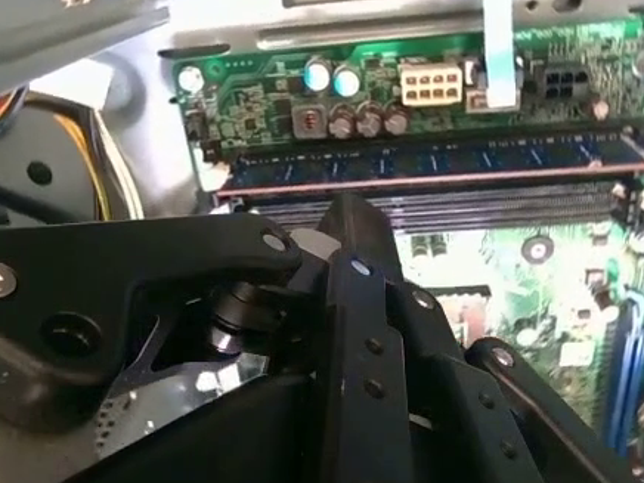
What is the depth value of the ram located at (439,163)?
Roughly 18.1cm.
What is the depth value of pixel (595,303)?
Roughly 22.7cm.
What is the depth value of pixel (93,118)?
Roughly 20.5cm.
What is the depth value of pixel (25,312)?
Roughly 6.8cm.
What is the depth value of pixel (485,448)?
Roughly 7.9cm.
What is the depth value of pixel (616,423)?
Roughly 24.7cm.
